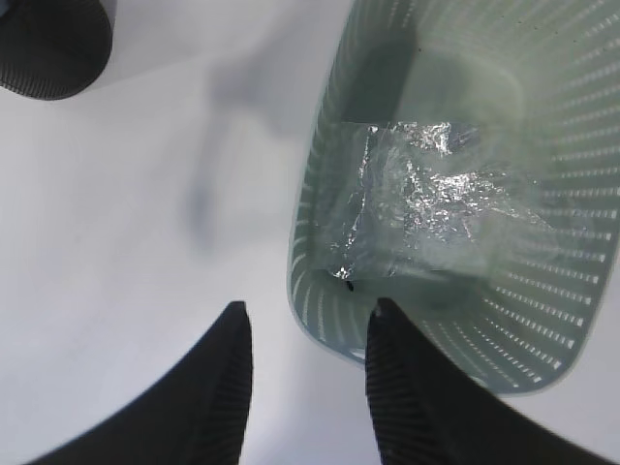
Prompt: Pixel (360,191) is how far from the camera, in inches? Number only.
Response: 10.3

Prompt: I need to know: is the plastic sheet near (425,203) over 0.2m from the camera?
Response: Yes.

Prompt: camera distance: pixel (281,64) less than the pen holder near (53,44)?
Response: No.

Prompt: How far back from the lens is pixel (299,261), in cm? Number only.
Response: 23.6

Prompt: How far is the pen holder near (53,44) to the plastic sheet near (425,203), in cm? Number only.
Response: 21.3

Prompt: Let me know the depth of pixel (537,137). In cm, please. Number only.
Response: 30.4

